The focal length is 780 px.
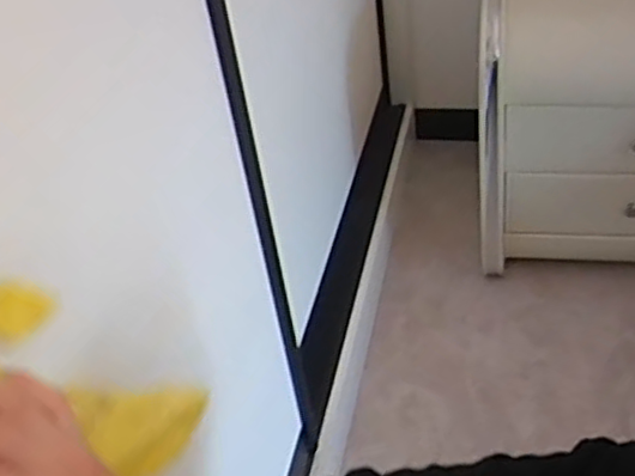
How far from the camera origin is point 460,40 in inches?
61.48

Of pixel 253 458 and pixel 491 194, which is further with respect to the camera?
pixel 491 194

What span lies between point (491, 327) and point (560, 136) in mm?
331

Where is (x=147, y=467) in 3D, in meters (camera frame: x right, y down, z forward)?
(-0.096, 0.131, 0.464)

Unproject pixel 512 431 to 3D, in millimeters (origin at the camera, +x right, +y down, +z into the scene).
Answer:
(284, 282, 1133)

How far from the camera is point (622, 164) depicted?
118.7 cm

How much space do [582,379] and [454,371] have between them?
0.20 meters

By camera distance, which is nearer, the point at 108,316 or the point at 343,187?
the point at 108,316

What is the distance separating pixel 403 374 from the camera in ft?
3.98

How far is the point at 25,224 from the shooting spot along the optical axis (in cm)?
75.7

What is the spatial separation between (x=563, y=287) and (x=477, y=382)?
0.843ft

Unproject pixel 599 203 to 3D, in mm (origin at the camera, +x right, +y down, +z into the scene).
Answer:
(462, -56, 1251)

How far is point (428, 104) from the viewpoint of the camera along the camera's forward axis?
1.75m

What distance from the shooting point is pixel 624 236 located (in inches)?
50.77

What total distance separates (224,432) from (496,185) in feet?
2.04

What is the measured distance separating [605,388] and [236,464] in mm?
604

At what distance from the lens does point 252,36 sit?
121.5 centimetres

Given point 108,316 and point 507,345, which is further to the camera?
point 507,345

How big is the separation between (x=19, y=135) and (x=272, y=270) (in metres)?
0.26

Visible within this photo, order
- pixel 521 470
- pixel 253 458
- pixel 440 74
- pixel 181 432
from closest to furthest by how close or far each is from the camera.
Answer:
pixel 521 470 < pixel 181 432 < pixel 253 458 < pixel 440 74

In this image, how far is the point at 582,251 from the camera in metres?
1.33

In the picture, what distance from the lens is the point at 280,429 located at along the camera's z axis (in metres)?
0.92

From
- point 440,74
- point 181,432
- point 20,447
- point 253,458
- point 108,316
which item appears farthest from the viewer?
point 440,74
